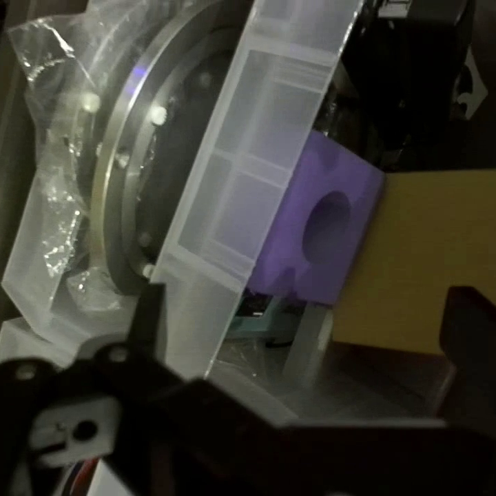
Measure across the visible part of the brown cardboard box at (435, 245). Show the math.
Actual span ≈ 9.9 cm
Edge pixels: (427, 354), (442, 171)
Apparent span = sqrt((442 - 427)^2 + (354 - 171)^2) = 184 px
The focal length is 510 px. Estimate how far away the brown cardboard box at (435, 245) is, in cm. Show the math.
Distance = focal length * actual span / apparent span = 510 * 9.9 / 184 = 27.4 cm
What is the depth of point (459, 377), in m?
0.397
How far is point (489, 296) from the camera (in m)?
0.258
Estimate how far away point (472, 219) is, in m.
0.258
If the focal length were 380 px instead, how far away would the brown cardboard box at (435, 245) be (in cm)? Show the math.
Distance = focal length * actual span / apparent span = 380 * 9.9 / 184 = 20.4 cm
